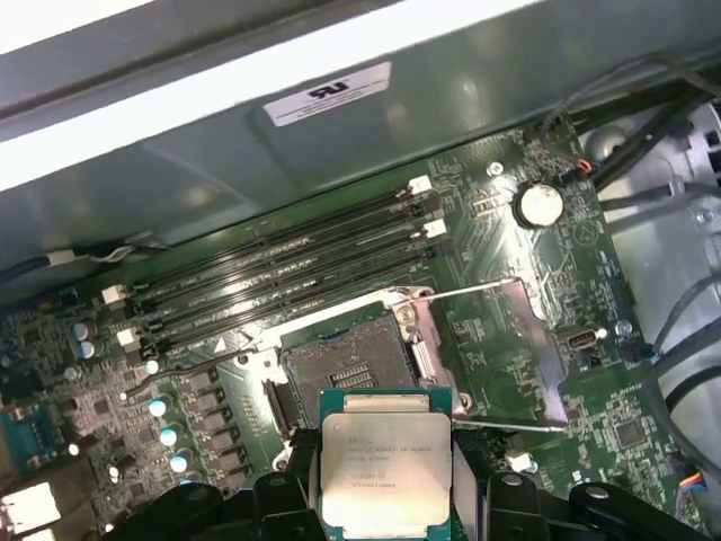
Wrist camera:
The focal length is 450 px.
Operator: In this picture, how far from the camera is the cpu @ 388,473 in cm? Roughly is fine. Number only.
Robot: 14
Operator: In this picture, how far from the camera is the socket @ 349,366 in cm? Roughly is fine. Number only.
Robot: 22
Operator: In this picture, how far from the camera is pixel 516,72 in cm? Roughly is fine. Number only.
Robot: 14
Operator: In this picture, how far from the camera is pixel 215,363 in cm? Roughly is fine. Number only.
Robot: 22
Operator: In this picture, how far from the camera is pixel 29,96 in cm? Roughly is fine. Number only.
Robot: 7
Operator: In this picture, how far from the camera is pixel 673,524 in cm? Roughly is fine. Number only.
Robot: 9
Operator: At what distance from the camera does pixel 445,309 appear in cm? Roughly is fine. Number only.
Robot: 22
